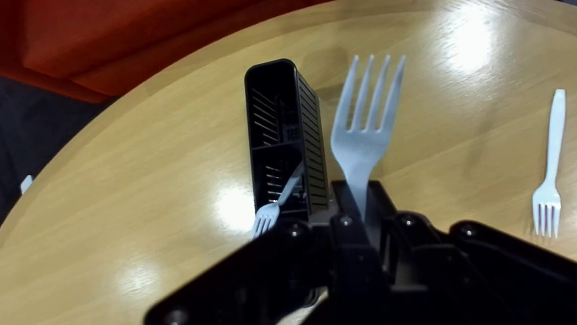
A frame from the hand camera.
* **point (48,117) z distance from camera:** 1.45 metres
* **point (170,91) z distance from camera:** 0.59 metres
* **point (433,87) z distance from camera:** 0.45 metres
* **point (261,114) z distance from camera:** 0.43 metres
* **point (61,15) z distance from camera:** 0.84 metres
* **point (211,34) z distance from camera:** 0.90 metres
